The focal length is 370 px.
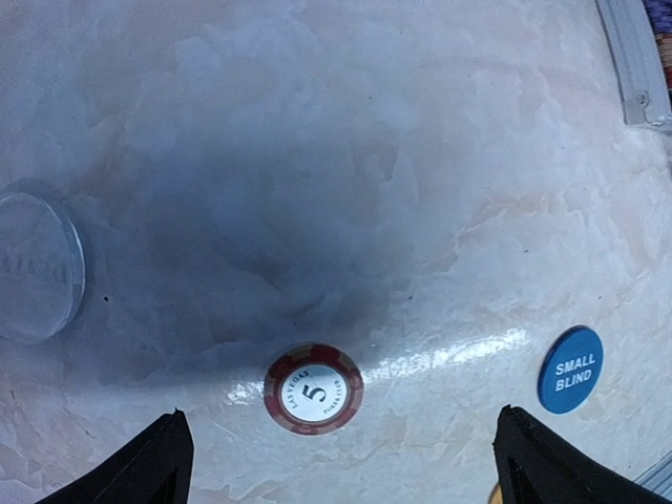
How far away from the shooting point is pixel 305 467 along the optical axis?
14.4 centimetres

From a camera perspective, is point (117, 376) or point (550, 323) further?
point (550, 323)

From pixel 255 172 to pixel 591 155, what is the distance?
6.47 inches

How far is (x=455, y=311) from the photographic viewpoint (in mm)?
149

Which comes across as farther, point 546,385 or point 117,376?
point 546,385

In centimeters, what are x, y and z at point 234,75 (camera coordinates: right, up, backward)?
(-3.8, 6.6, -12.5)

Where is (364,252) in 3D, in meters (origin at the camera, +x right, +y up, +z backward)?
(0.010, 0.000, -0.140)

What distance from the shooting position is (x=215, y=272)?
13.1 centimetres

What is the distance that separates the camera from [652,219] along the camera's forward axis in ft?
0.559

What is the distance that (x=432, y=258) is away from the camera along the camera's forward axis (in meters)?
0.145

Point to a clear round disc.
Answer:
[32, 268]

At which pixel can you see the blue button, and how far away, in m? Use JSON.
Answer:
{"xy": [570, 369], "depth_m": 0.162}

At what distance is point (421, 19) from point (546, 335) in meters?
0.158

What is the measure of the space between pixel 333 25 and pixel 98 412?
18.8 centimetres

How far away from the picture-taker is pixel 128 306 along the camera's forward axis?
0.126 metres

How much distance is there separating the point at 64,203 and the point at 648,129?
30.7cm

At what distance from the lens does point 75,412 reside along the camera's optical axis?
12.4 centimetres

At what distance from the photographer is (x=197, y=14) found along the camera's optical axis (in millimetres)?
119
